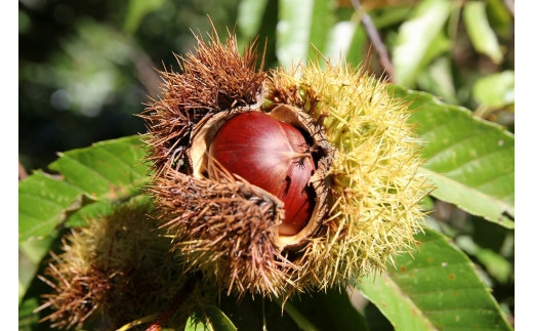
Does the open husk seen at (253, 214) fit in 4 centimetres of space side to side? No.
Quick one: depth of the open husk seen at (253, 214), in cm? From the viewpoint of this photo, the open husk seen at (253, 214) is 19.5 centimetres away.
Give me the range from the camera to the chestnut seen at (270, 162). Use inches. The range from the camera to the chestnut seen at (270, 162) is 8.1 inches.
